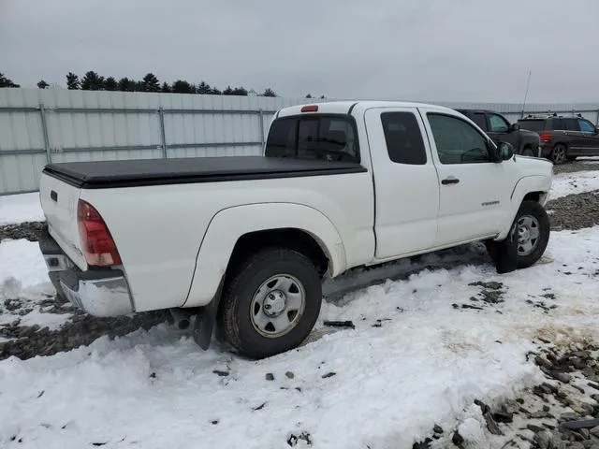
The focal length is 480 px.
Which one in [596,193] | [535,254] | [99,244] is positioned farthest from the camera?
[596,193]

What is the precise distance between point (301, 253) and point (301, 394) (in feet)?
3.74

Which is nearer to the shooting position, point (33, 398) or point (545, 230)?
point (33, 398)

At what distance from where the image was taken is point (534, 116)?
1927 cm

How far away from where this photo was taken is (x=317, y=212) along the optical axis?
12.2ft

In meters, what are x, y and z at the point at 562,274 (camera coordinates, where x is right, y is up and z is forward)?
(2.99, -0.57, 5.52)

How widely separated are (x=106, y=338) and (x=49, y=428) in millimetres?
1116

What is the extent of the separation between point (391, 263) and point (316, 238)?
2.15 metres

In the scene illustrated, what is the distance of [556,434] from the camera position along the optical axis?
2844 mm

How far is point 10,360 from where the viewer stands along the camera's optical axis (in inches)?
130

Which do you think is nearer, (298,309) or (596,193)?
(298,309)

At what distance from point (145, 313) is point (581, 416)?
11.5 feet

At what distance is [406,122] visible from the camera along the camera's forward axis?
15.0 ft

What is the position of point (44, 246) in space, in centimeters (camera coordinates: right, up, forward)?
(-199, -17, 378)

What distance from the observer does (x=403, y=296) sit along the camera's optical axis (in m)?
4.87

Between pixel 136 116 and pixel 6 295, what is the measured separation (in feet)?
29.2

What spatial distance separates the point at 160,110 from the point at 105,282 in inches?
450

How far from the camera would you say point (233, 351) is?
12.4 feet

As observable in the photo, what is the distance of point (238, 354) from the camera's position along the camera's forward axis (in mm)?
3744

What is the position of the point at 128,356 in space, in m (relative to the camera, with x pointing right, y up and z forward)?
(-1.22, -0.95, 3.46)

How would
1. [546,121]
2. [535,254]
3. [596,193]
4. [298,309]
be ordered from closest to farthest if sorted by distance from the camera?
[298,309]
[535,254]
[596,193]
[546,121]

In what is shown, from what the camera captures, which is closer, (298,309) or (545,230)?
(298,309)

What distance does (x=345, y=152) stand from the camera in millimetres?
4320
